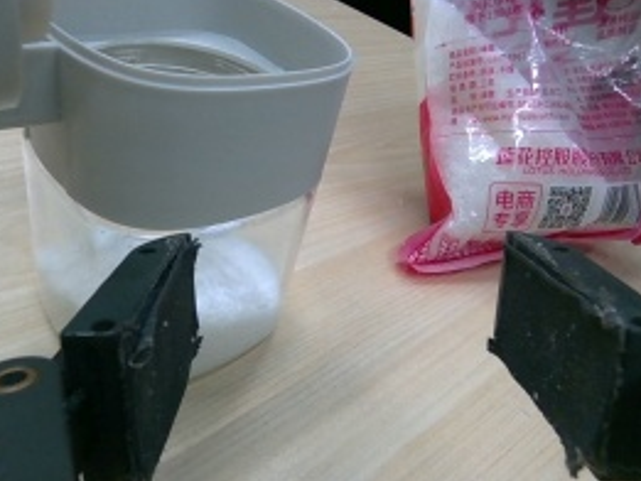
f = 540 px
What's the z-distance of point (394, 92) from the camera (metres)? 0.42 meters
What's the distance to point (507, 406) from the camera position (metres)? 0.20 meters
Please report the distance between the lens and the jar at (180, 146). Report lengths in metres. 0.11 meters
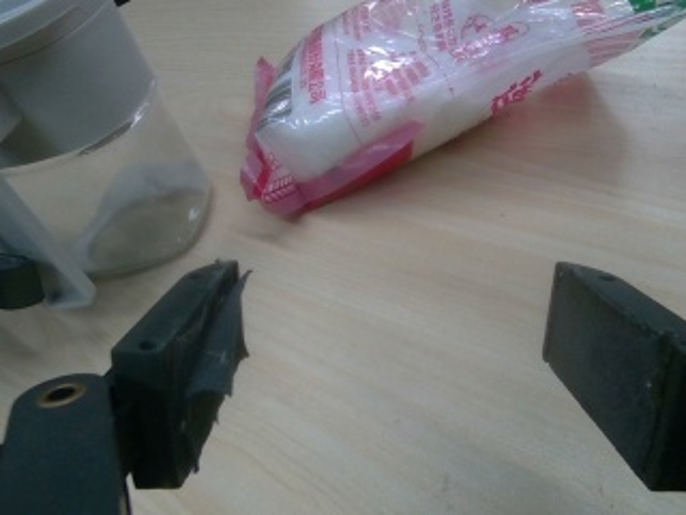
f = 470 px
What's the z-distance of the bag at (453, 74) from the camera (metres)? 0.19 meters
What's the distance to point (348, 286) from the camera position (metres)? 0.19 meters
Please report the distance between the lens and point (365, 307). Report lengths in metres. 0.18 meters
